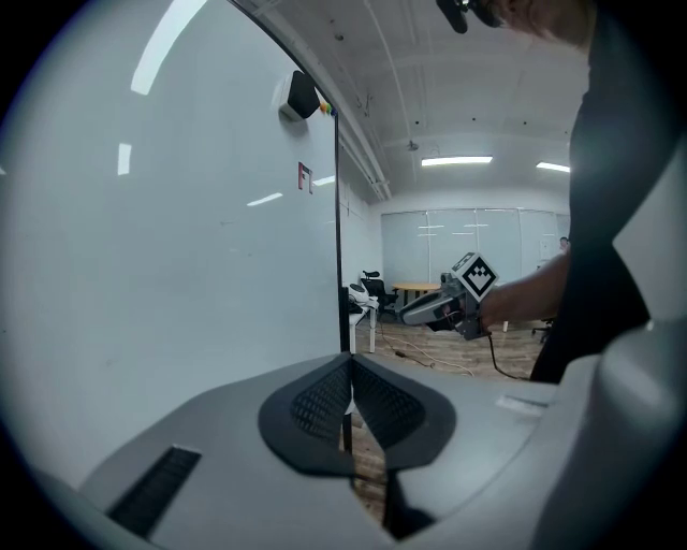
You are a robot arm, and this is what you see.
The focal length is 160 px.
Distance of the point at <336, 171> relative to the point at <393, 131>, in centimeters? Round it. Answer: Roughly 295 cm
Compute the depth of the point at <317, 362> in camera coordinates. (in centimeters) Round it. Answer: Roughly 9 cm
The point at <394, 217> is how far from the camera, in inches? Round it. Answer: Roughly 143 in
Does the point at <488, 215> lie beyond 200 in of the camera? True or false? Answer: False
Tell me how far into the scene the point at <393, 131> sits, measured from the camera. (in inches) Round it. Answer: Roughly 87 in
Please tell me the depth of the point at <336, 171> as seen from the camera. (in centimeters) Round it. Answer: Roughly 42 cm
